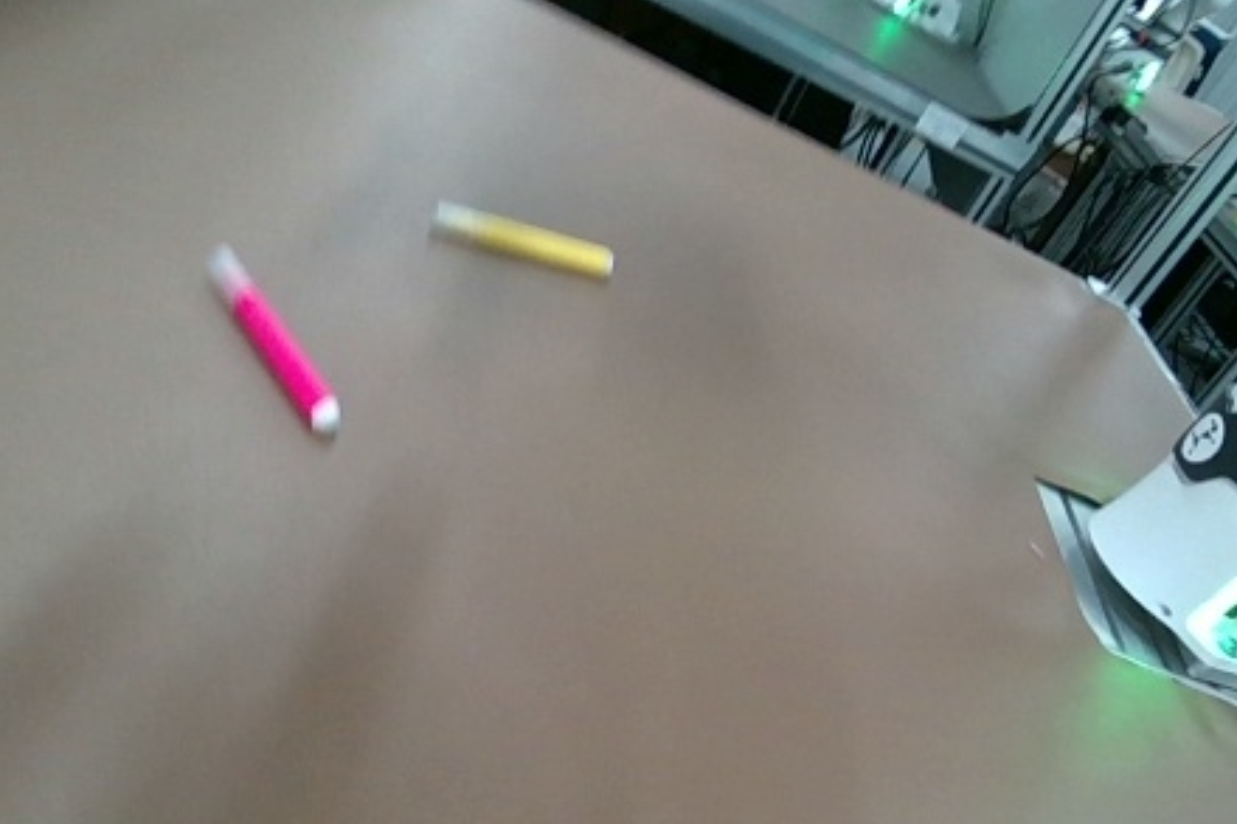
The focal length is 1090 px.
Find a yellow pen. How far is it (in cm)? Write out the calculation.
Location: (507, 237)
Edge pixels: (437, 217), (610, 266)
Span in pixels = √((610 - 437)² + (266 - 217)²) = 180 px
True span ≈ 12.8 cm
Distance from the camera = focal length × true span / span in pixels = 1090 × 12.8 / 180 = 77.5 cm
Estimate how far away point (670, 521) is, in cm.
60.7
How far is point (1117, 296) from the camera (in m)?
1.278
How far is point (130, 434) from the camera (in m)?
0.475
